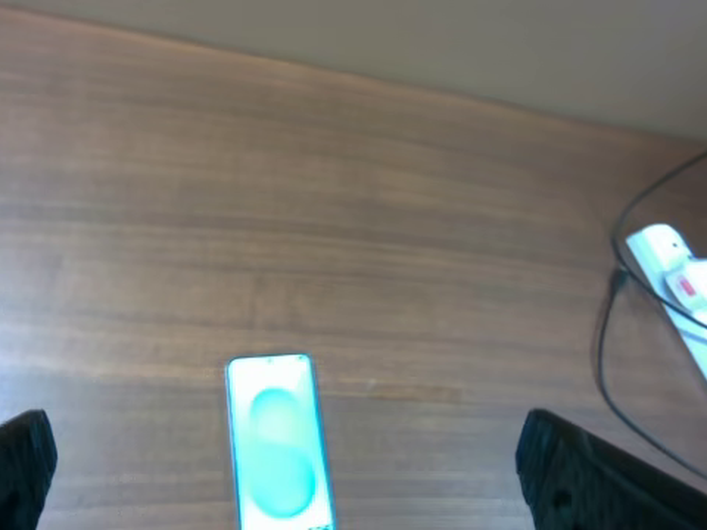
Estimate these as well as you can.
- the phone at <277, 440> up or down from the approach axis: Down.
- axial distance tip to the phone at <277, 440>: 20 cm.
